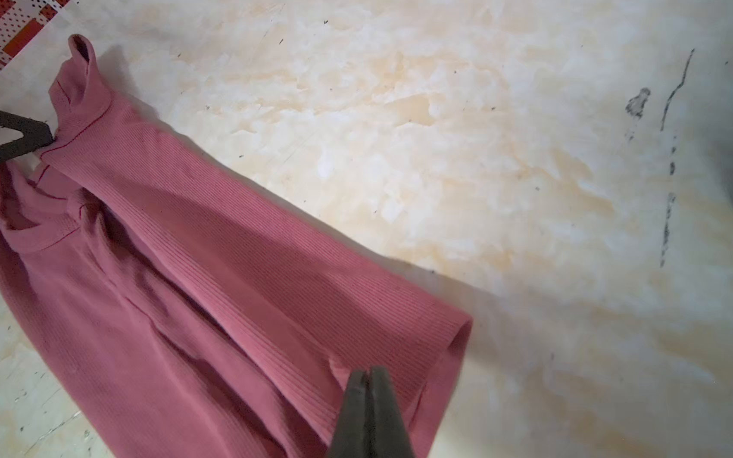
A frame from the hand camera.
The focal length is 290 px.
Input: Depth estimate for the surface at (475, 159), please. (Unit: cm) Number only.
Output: 20.2
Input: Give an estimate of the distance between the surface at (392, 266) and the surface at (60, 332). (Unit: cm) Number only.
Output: 25.2
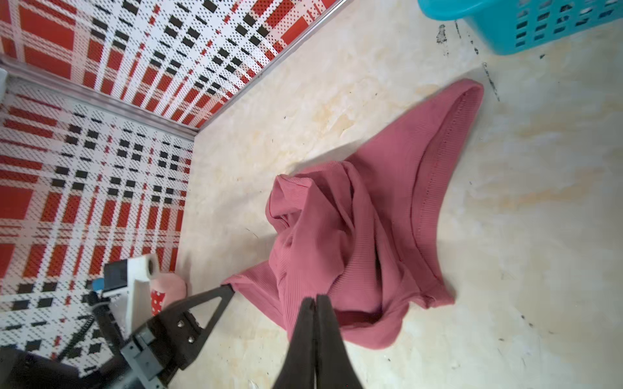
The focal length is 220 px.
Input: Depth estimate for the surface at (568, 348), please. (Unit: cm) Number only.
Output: 14.6
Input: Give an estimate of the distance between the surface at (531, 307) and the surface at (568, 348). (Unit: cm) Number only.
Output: 2.6
